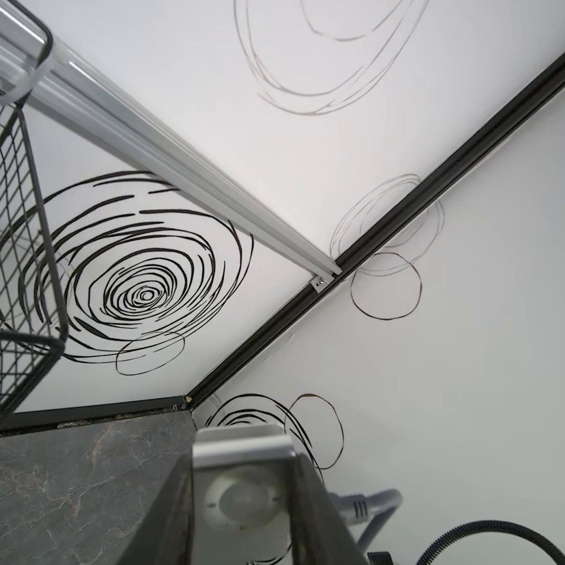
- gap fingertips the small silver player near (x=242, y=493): 1.3 centimeters
